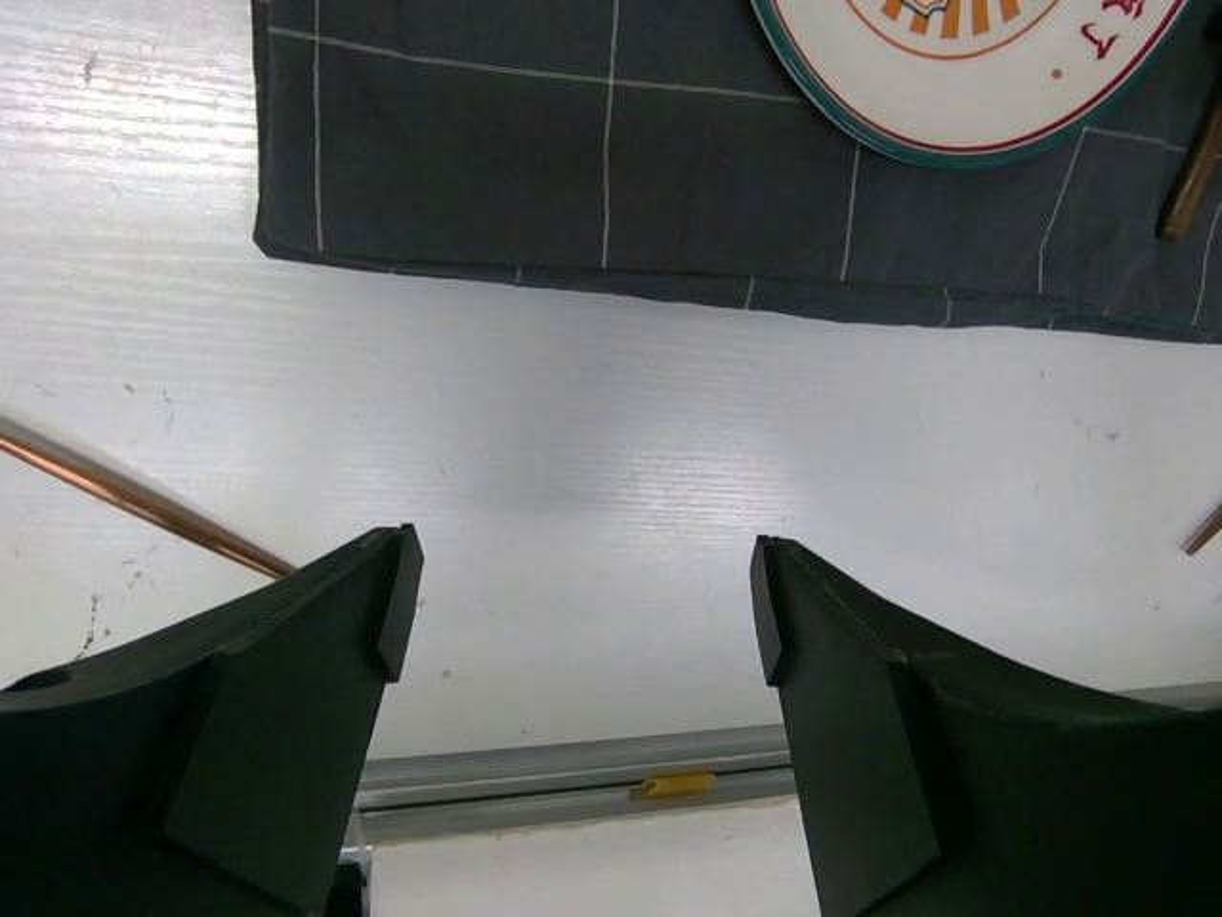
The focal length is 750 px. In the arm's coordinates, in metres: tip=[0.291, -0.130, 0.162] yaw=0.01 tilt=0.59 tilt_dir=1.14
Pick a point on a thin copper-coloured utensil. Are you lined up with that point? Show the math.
Thin copper-coloured utensil: pixel (27, 444)
Where the gripper would land: (487, 377)
Error right in the image ≈ -0.157 m
Error up in the image ≈ -0.013 m
Image right, in the arm's axes = (cos(yaw), sin(yaw)) = (cos(0.01), sin(0.01)) = (1.000, 0.010)
Image up, in the arm's axes = (-sin(yaw), cos(yaw)) = (-0.010, 1.000)
Move = error right × image right + error up × image up = -0.157 × (1.000, 0.010) + (-0.013) × (-0.010, 1.000) = (-0.157, -0.015) m
Goal = tip + move = (0.291, -0.130) + (-0.157, -0.015) = (0.134, -0.145) m
Distance to move = √((-0.157)² + (-0.015)²) = 0.158 m
Lined up (within 0.02 m)? 0.158 ≥ 0.02, so no
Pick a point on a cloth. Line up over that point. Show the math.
Cloth: pixel (631, 148)
Where the gripper would land: (487, 377)
Error right in the image ≈ 0.053 m
Error up in the image ≈ 0.081 m
Image right, in the arm's axes = (cos(yaw), sin(yaw)) = (cos(0.01), sin(0.01)) = (1.000, 0.010)
Image up, in the arm's axes = (-sin(yaw), cos(yaw)) = (-0.010, 1.000)
Move = error right × image right + error up × image up = 0.053 × (1.000, 0.010) + 0.081 × (-0.010, 1.000) = (0.052, 0.082) m
Goal = tip + move = (0.291, -0.130) + (0.052, 0.082) = (0.343, -0.048) m
Distance to move = √(0.052² + 0.082²) = 0.097 m
Lined up before the move (within 0.02 m)? 0.097 ≥ 0.02, so no
